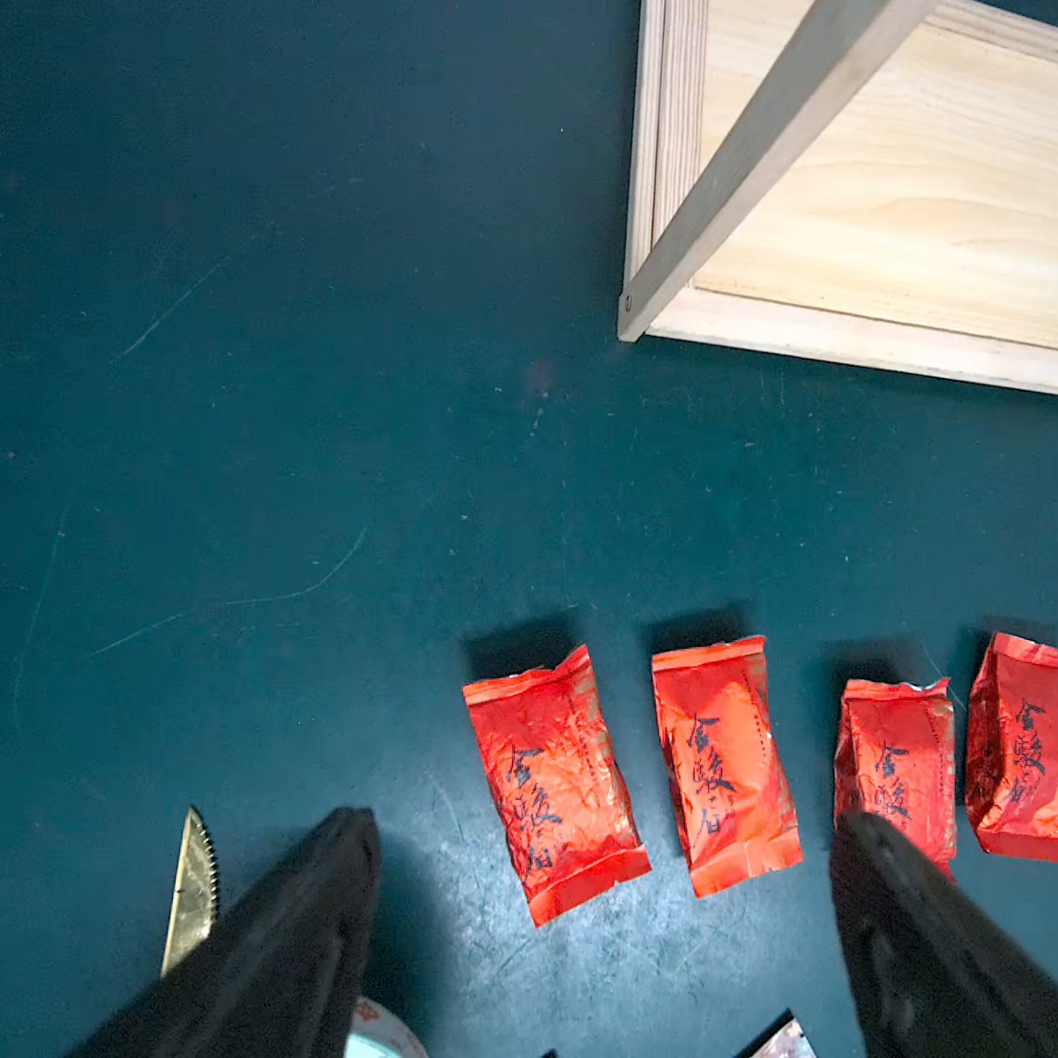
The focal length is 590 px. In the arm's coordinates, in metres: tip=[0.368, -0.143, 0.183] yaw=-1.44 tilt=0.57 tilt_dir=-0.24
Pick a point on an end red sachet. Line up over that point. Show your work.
End red sachet: at (1031, 747)
Spot straight below the gripper: (520, 656)
Error right in the image ~ 0.250 m
Error up in the image ~ -0.049 m
Image right, in the arm's axes = (cos(yaw), sin(yaw)) = (cos(-1.44), sin(-1.44)) = (0.130, -0.991)
Image up, in the arm's axes = (-sin(yaw), cos(yaw)) = (0.991, 0.130)
Move = error right * image right + error up * image up = 0.250 * (0.130, -0.991) + (-0.049) * (0.991, 0.130) = (-0.016, -0.254) m
Target = tip + move = (0.368, -0.143) + (-0.016, -0.254) = (0.352, -0.397) m
Distance to move = sqrt((-0.016)**2 + (-0.254)**2) = 0.255 m
Already lined up (within 0.02 m)? 0.255 >= 0.02, so no
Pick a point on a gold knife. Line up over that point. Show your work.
Gold knife: at (196, 868)
Spot straight below the gripper: (520, 656)
Error right in the image ~ -0.126 m
Error up in the image ~ -0.072 m
Image right, in the arm's axes = (cos(yaw), sin(yaw)) = (cos(-1.44), sin(-1.44)) = (0.130, -0.991)
Image up, in the arm's axes = (-sin(yaw), cos(yaw)) = (0.991, 0.130)
Move = error right * image right + error up * image up = -0.126 * (0.130, -0.991) + (-0.072) * (0.991, 0.130) = (-0.088, 0.116) m
Target = tip + move = (0.368, -0.143) + (-0.088, 0.116) = (0.280, -0.027) m
Distance to move = sqrt((-0.088)**2 + 0.116**2) = 0.146 m
Already lined up (within 0.02 m)? 0.146 >= 0.02, so no
